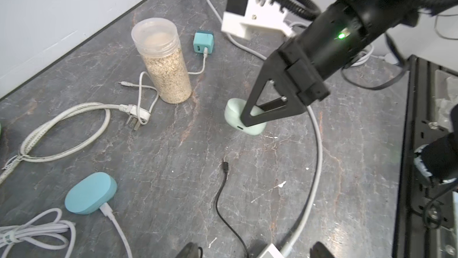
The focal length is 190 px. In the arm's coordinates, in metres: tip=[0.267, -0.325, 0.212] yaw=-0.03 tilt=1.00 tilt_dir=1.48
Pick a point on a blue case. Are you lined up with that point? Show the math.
Blue case: at (91, 188)
Going straight down, the gripper lands at: (240, 255)
Offset right in the image ≈ -0.213 m
Offset up in the image ≈ 0.077 m
Image right, in the arm's axes = (cos(yaw), sin(yaw)) = (cos(-0.03), sin(-0.03)) = (1.000, -0.030)
Image up, in the arm's axes = (-sin(yaw), cos(yaw)) = (0.030, 1.000)
Move = offset right × image right + offset up × image up = -0.213 × (1.000, -0.030) + 0.077 × (0.030, 1.000) = (-0.211, 0.083) m
Target = tip + move = (0.267, -0.325) + (-0.211, 0.083) = (0.056, -0.242) m
Length of the move = √((-0.211)² + 0.083²) = 0.227 m
Lined up (within 0.02 m)? 0.227 ≥ 0.02, so no
